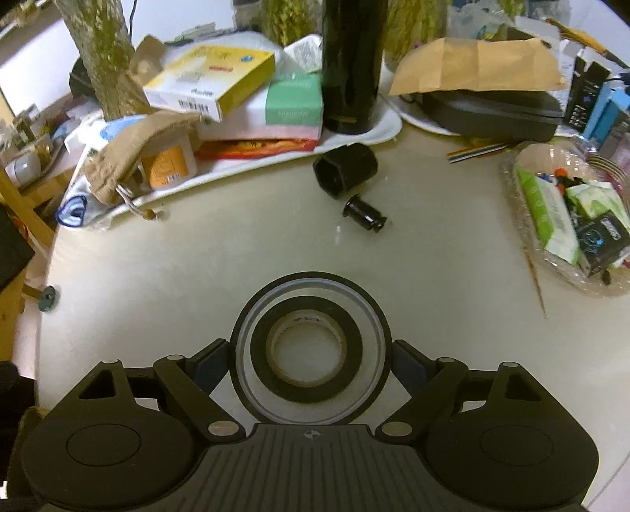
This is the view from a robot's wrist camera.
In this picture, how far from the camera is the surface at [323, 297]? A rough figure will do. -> That's 15 cm.
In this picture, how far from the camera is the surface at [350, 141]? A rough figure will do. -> That's 30 cm.
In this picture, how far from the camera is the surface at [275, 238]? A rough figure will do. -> That's 25 cm.
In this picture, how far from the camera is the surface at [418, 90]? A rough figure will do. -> That's 25 cm.
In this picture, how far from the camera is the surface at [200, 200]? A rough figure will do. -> That's 28 cm.
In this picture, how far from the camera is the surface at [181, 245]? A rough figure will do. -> That's 25 cm.
